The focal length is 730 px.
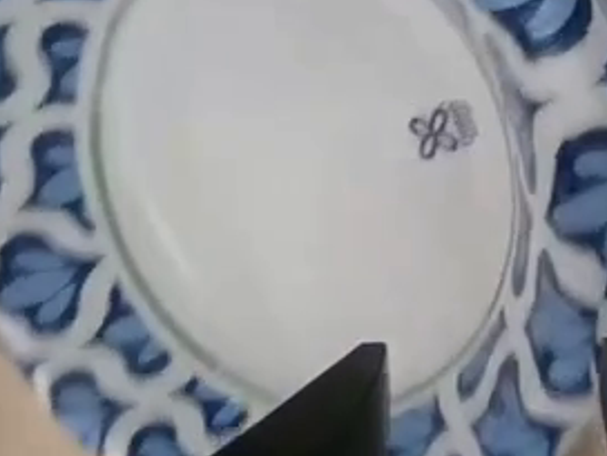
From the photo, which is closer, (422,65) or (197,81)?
(422,65)

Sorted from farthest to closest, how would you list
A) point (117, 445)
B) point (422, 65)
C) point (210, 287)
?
1. point (210, 287)
2. point (117, 445)
3. point (422, 65)

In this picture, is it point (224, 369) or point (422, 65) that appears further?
point (224, 369)

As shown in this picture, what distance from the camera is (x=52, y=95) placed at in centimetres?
22.2

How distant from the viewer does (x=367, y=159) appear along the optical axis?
0.653 ft

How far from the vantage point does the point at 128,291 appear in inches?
8.87

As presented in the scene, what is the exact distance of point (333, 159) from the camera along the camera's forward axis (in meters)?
0.204

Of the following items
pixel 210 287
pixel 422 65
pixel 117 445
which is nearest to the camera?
pixel 422 65

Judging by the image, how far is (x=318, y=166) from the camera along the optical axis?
20.7 centimetres

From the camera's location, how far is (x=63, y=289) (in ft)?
0.722

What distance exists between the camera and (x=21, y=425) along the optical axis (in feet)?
1.007

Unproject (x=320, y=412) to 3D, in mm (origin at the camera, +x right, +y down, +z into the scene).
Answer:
(2, 20, 80)

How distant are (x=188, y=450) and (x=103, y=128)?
0.317 feet

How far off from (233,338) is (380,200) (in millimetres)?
63

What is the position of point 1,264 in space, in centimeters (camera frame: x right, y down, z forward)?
(-8.2, 1.0, 21.6)

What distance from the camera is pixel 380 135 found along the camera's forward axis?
195 mm

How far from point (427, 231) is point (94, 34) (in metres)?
0.111

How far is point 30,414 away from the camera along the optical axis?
0.996ft

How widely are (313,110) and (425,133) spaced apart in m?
0.033

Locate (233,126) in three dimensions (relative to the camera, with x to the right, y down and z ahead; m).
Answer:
(-0.019, -0.029, 0.215)

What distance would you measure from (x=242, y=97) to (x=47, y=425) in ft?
0.548

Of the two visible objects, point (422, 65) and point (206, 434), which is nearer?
point (422, 65)
